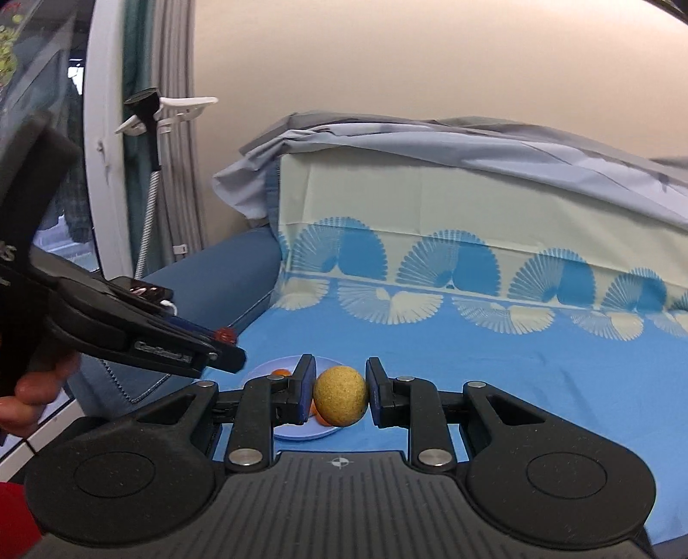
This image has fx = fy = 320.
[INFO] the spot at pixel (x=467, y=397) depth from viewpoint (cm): 8.7
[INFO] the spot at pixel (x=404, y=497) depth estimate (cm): 4.6
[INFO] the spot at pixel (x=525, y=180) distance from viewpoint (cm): 69.4
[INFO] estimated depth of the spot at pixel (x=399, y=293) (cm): 82.8
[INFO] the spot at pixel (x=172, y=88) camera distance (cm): 89.5
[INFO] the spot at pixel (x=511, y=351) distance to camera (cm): 58.3
